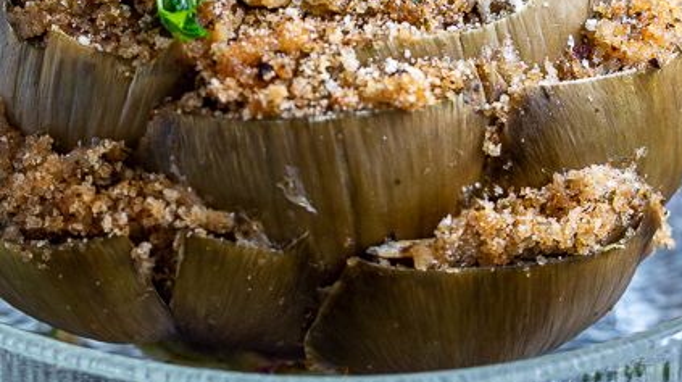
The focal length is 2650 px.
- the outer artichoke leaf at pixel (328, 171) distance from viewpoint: 0.334 m.
